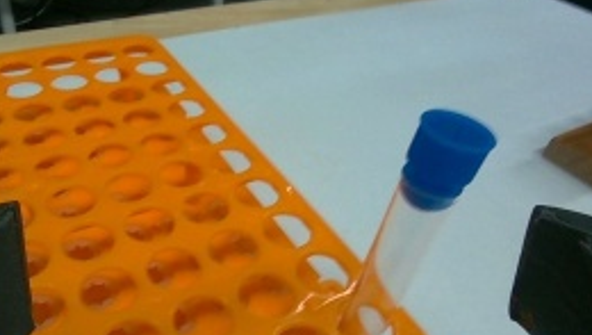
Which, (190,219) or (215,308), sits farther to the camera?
(190,219)

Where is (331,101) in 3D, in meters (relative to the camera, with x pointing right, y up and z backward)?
(0.024, 0.047, -0.367)

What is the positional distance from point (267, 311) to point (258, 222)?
0.125 feet

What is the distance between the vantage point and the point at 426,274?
0.811 ft

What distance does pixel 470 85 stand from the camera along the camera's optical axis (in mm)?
421

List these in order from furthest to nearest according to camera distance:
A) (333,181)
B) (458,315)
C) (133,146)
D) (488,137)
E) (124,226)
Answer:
(333,181), (458,315), (133,146), (124,226), (488,137)

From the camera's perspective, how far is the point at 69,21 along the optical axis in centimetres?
183.0

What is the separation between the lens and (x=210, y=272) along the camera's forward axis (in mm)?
162

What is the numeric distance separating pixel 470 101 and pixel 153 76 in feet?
0.815

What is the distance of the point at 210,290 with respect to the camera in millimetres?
156

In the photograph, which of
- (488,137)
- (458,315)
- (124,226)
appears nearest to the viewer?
(488,137)

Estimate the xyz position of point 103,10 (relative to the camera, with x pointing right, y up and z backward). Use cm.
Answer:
(-78.4, 64.1, -196.7)

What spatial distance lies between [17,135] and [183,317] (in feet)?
0.385

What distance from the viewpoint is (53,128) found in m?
0.210

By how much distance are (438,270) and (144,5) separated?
2070 mm

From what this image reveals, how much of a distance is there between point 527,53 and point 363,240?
324 millimetres

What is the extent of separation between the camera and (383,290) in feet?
0.467

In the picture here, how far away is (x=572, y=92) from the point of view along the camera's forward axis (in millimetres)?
441

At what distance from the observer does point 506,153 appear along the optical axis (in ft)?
1.143

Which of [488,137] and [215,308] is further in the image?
[215,308]

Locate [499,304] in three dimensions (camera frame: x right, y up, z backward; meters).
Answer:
(0.093, -0.064, -0.240)

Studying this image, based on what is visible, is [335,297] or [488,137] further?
[335,297]

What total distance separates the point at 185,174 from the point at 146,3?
6.811 feet
